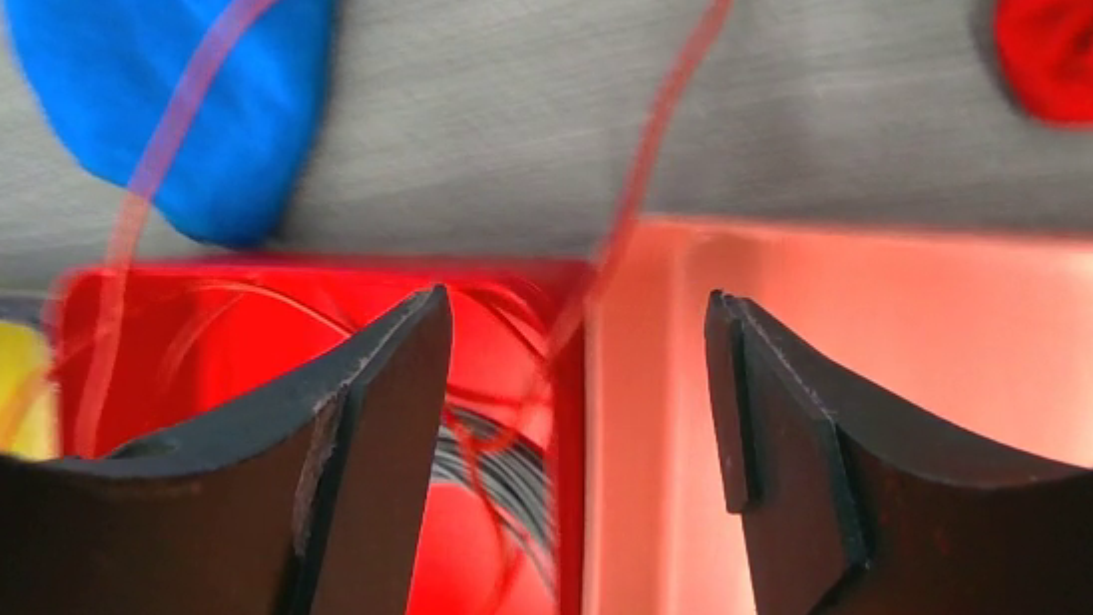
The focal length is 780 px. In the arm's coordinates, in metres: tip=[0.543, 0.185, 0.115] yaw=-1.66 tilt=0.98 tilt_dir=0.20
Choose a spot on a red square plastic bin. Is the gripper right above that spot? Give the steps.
Red square plastic bin: pixel (202, 344)
Where the gripper would land: (697, 293)
Error right in the picture ≈ -0.197 m
Error up in the picture ≈ -0.026 m
Picture right, in the arm's axes = (cos(yaw), sin(yaw)) = (cos(-1.66), sin(-1.66)) = (-0.089, -0.996)
Picture up, in the arm's axes = (-sin(yaw), cos(yaw)) = (0.996, -0.089)
Move = error right × picture right + error up × picture up = -0.197 × (-0.089, -0.996) + (-0.026) × (0.996, -0.089) = (-0.008, 0.199) m
Goal = tip + move = (0.543, 0.185) + (-0.008, 0.199) = (0.535, 0.384) m
Distance to move = √((-0.008)² + 0.199²) = 0.199 m
Lined up (within 0.02 m)? 0.199 ≥ 0.02, so no
